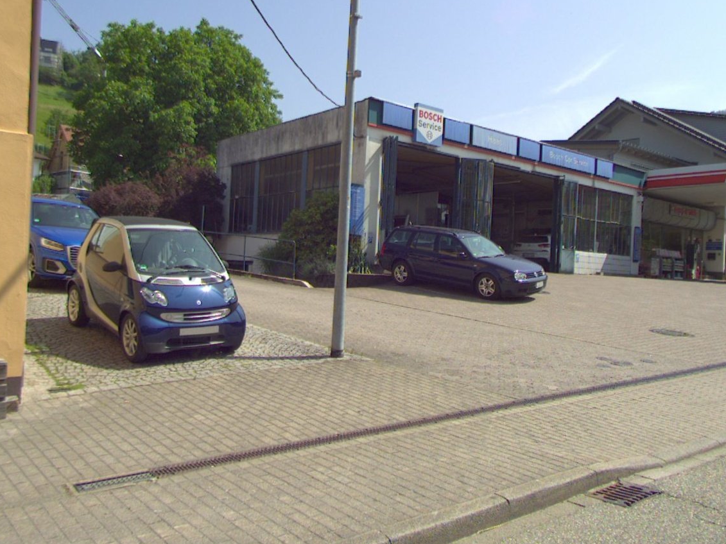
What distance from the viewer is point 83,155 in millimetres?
53928

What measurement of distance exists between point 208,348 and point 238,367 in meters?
0.87

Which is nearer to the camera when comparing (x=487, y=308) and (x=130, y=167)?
(x=487, y=308)

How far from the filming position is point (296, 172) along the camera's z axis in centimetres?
2266

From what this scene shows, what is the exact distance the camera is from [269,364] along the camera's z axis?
24.9 feet

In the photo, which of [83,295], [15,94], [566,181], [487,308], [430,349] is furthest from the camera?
[566,181]

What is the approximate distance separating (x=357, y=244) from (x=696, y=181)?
17673mm

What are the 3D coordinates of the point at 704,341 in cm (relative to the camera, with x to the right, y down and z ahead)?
(586, 115, 1157)

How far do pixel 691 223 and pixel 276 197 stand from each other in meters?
22.8

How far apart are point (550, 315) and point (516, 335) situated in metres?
2.62

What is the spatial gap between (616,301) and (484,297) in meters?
3.39

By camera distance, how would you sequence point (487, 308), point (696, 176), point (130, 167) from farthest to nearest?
1. point (130, 167)
2. point (696, 176)
3. point (487, 308)

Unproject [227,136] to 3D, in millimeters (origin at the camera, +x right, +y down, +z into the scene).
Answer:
(-5725, -5490, 26402)

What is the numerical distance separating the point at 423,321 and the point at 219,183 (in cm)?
1609

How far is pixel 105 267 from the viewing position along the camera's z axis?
24.4ft

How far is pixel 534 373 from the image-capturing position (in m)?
7.97

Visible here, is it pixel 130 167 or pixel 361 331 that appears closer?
pixel 361 331

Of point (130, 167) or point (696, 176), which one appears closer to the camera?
point (696, 176)

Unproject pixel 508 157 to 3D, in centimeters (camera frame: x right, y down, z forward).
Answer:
(532, -407, 2410)

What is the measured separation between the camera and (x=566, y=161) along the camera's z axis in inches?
1034

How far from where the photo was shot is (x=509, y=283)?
1480 centimetres

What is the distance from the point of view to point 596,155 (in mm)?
27590

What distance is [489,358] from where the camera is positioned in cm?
878
